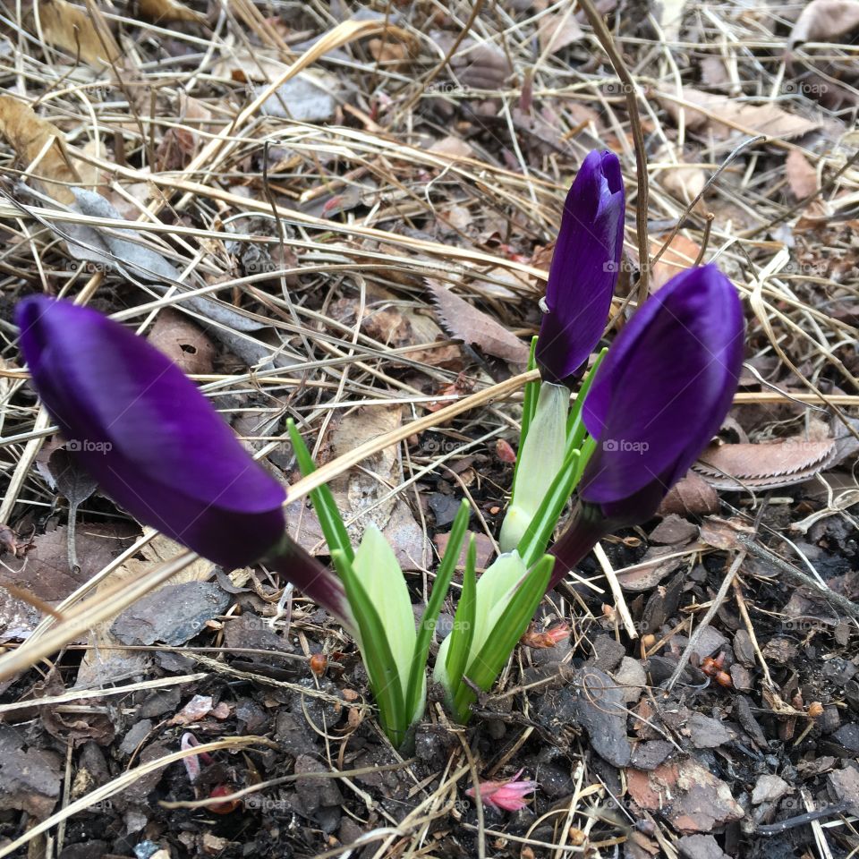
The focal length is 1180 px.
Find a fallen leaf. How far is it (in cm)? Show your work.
Location: (734, 115)
Edges: (660, 101), (818, 126)
Span in the image = √((818 − 660)² + (126 − 101)²) = 160 px
Actual span ≈ 5.5 cm
Distance = focal length × actual span / span in the image = 1180 × 5.5 / 160 = 40.6 cm
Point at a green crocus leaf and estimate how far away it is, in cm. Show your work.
Location: (432, 614)
Edges: (407, 714), (464, 501)
Span in the image = √((464 − 407)² + (714 − 501)²) = 220 px
Actual span ≈ 3.6 cm
Distance = focal length × actual span / span in the image = 1180 × 3.6 / 220 = 19.3 cm
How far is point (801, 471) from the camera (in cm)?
27.8
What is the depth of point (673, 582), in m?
0.253
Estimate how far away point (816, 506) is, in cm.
27.8
